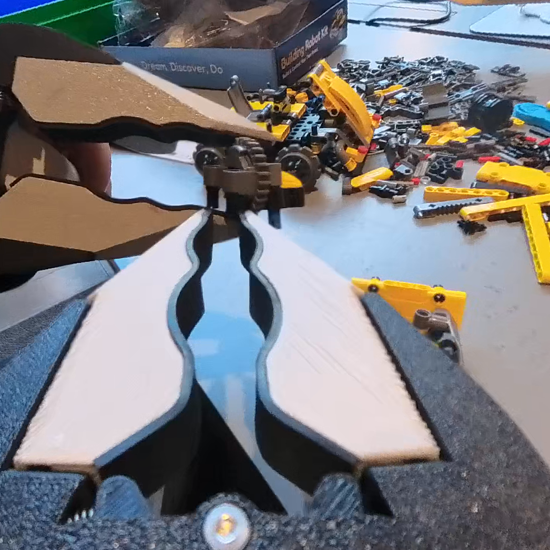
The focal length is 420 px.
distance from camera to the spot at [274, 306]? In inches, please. About 3.8 in.
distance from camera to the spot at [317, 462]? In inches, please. About 2.8 in.
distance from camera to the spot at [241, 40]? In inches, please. About 20.9 in.
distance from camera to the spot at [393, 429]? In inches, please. About 2.8 in.
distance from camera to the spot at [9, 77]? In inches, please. About 5.8 in.
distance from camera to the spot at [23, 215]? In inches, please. About 5.8 in.
